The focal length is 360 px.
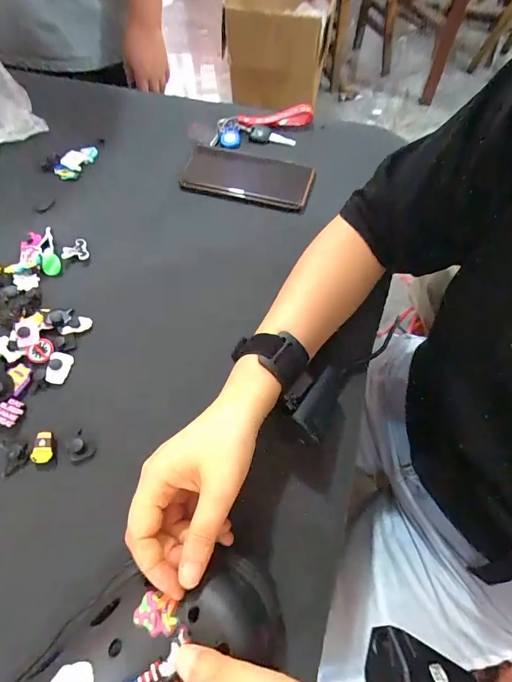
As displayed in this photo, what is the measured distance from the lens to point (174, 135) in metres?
0.65

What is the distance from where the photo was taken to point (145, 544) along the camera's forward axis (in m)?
0.22

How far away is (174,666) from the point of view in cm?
19.3

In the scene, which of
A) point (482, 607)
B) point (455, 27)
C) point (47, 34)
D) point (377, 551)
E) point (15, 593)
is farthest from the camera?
point (455, 27)

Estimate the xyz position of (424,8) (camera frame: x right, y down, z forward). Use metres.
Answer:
(0.899, -1.776, 1.941)

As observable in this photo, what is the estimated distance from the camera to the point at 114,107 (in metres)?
0.59

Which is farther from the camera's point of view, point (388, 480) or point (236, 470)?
point (388, 480)

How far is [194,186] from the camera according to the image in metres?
0.45

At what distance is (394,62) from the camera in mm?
2089

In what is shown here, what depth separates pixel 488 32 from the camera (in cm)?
185.0

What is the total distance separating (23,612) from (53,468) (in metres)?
0.11

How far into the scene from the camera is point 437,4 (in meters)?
1.98

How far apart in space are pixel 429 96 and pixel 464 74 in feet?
1.22

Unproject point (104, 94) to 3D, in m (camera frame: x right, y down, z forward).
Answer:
(-0.234, -0.381, 0.564)

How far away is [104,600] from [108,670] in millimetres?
42

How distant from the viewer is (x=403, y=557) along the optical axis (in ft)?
1.47

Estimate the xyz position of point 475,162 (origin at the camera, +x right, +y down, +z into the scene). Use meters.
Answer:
(0.181, -0.147, 0.300)

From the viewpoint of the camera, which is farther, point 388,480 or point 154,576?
point 388,480

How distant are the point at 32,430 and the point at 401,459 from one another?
1.334 feet

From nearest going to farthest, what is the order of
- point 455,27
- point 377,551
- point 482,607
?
point 482,607 < point 377,551 < point 455,27

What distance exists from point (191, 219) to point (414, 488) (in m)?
0.49

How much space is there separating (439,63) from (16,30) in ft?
5.80

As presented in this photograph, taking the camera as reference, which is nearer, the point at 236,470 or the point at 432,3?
the point at 236,470
